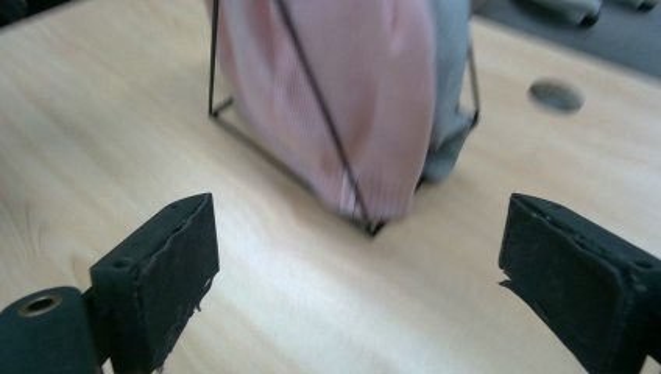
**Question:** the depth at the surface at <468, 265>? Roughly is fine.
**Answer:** 0.22 m.

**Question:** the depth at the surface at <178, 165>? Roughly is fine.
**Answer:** 0.28 m.

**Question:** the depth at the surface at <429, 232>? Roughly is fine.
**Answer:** 0.24 m.

